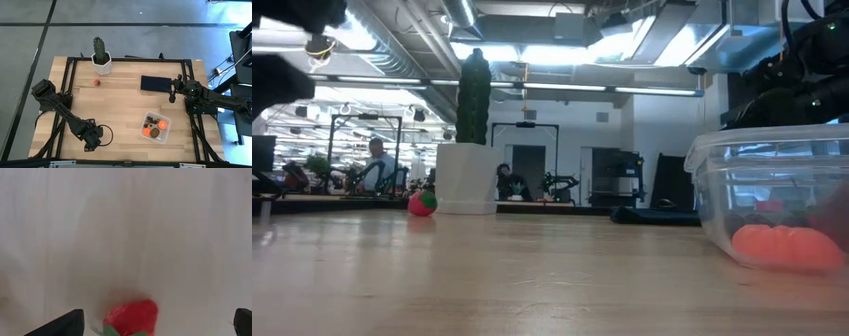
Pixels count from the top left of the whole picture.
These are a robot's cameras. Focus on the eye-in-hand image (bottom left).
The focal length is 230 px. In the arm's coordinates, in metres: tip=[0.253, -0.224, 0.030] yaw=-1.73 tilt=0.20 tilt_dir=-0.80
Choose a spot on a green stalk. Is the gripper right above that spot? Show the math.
Green stalk: at (111, 335)
Going straight down, the gripper lands at: (144, 302)
Error right in the image ≈ -0.021 m
Error up in the image ≈ -0.015 m
Image right, in the arm's axes = (cos(yaw), sin(yaw)) = (cos(-1.73), sin(-1.73)) = (-0.159, -0.987)
Image up, in the arm's axes = (-sin(yaw), cos(yaw)) = (0.987, -0.159)
Move = error right × image right + error up × image up = -0.021 × (-0.159, -0.987) + (-0.015) × (0.987, -0.159) = (-0.011, 0.023) m
Goal = tip + move = (0.253, -0.224) + (-0.011, 0.023) = (0.242, -0.201) m
Distance to move = √((-0.011)² + 0.023²) = 0.025 m
Lined up (within 0.02 m)? 0.025 ≥ 0.02, so no
